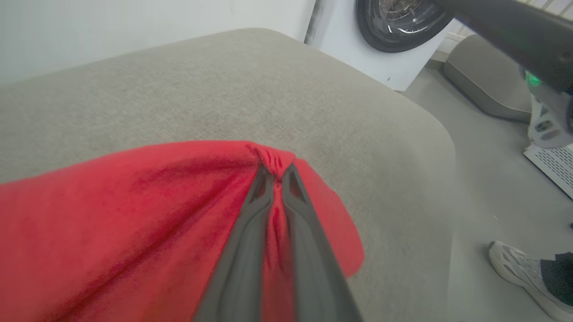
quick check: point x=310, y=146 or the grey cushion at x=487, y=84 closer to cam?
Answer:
point x=310, y=146
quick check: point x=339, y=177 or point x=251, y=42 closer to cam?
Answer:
point x=339, y=177
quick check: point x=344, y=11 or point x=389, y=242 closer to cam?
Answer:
point x=389, y=242
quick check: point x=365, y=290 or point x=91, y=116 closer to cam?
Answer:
point x=365, y=290
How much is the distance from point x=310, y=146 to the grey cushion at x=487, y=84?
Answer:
approx. 1660 millimeters
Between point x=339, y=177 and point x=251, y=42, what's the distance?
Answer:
approx. 325 millimeters
